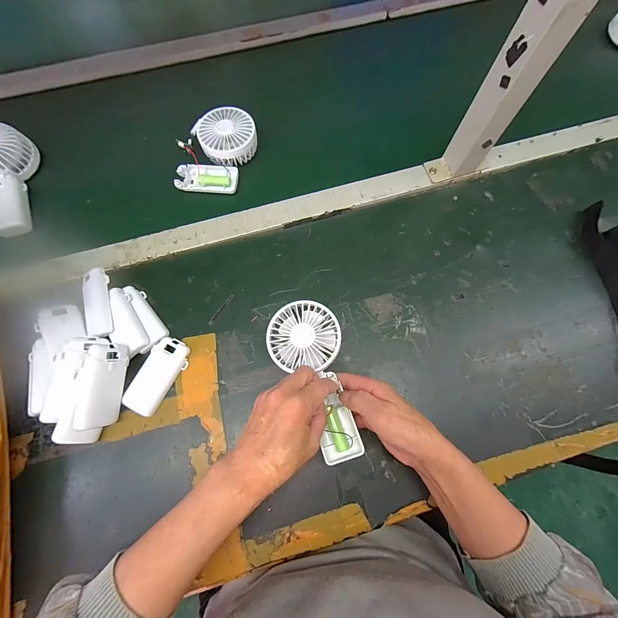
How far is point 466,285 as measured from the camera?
0.41m

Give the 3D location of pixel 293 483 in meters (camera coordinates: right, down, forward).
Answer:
(-0.018, 0.202, 0.336)

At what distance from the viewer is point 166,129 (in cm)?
54.8

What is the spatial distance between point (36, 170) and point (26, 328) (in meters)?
0.28

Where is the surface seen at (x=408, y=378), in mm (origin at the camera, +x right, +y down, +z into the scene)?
(126, 89, 372)

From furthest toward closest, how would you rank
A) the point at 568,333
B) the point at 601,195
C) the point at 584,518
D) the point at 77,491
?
the point at 584,518
the point at 601,195
the point at 568,333
the point at 77,491

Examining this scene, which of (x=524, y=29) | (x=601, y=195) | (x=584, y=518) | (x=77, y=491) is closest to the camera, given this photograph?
(x=524, y=29)

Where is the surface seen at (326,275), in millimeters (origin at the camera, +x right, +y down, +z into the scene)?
(25, -49, 418)

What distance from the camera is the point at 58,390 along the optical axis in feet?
1.08

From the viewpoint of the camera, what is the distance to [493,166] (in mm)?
462

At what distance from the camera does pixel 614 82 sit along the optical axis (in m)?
0.58

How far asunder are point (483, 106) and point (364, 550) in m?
0.54

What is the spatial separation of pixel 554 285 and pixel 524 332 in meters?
0.09

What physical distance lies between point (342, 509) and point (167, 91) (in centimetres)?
72.7

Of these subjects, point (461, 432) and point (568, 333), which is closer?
point (461, 432)

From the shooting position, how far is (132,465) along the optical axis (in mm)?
342

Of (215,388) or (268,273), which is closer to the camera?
(215,388)

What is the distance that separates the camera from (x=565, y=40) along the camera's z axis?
0.29 m

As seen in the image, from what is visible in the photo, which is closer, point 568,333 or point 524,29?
point 524,29

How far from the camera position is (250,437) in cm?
26.8

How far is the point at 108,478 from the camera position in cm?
33.8

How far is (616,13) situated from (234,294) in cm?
86.6

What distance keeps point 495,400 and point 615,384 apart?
0.16 metres
